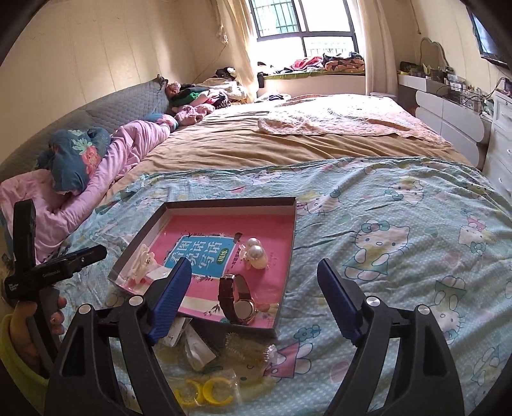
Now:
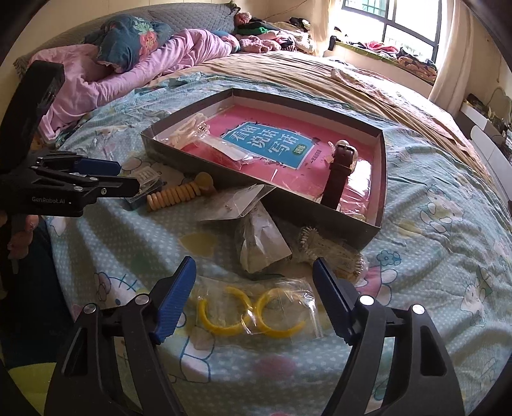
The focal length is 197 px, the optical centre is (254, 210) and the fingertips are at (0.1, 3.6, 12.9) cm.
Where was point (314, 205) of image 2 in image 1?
[222, 324]
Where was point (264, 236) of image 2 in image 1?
[196, 349]
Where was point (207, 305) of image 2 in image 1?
[179, 392]
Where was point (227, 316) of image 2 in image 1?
[191, 396]
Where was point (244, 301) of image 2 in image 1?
[197, 388]
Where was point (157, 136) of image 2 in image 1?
[120, 276]
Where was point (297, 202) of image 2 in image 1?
[212, 323]
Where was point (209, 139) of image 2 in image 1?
[155, 269]
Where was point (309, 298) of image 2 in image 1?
[234, 382]
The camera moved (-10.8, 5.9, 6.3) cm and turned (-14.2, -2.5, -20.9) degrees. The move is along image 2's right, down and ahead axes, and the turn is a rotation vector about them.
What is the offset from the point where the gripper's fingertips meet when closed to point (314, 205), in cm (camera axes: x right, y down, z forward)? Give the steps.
Same point in image 1: (222, 324)
Lens distortion: too large to triangulate
Estimated depth ≈ 15.0 cm
Right of the camera ≈ 4.8 cm
Down from the camera ≈ -0.4 cm
From the fingertips = (right, down, depth) − fingertips = (4.8, -0.4, 15.0) − (0.1, 3.6, 12.9) = (4.7, -4.0, 2.1) cm
Between the fingers? no
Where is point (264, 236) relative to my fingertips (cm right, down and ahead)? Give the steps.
Same point in image 1: (196, 349)
Lens distortion: too large to triangulate
Estimated depth ≈ 14.6 cm
Right of the camera = (x − centre x) × depth ÷ focal length = (264 − 254) × 14.6 ÷ 197 = 0.7 cm
Down from the camera = (y − centre y) × depth ÷ focal length = (236 − 210) × 14.6 ÷ 197 = 1.9 cm
From the fingertips = (right, down, depth) − fingertips = (0.7, 1.9, 14.6) − (0.1, 3.6, 12.9) = (0.6, -1.7, 1.7) cm
Between the fingers? no
